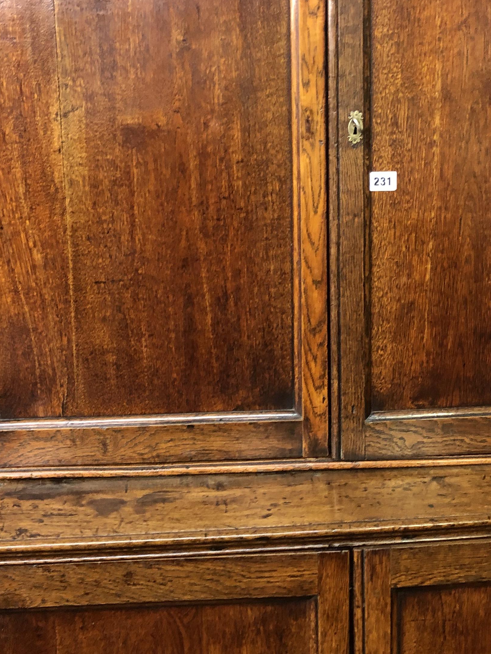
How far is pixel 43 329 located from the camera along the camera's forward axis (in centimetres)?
149

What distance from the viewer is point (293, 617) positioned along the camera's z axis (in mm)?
1410

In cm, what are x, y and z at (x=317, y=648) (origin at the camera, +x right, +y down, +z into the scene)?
(12, 54, 141)

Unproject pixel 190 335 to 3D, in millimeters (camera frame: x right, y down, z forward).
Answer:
(-100, 13, 1496)

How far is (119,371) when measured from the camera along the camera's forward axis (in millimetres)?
1510

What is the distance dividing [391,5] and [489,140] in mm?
303

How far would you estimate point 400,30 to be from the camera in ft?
4.52

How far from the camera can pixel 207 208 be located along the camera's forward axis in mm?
1445

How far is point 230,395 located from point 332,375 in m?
0.20

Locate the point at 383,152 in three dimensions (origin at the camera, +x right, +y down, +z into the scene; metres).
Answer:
(0.25, -0.32, 1.43)

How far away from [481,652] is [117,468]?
73cm

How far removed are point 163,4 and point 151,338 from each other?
601mm

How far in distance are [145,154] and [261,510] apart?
66cm

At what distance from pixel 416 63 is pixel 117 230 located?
0.62m

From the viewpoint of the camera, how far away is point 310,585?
1.38 metres

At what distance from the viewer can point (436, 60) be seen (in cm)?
139

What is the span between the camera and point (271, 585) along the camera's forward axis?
54.3 inches

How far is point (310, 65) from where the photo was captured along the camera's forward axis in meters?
1.38
